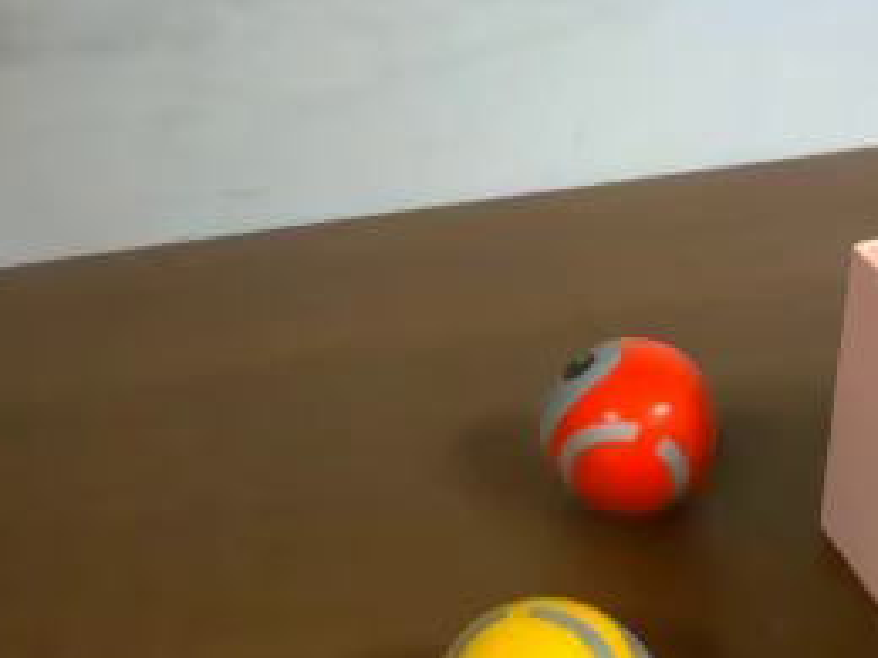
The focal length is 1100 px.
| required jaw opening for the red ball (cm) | 5 |
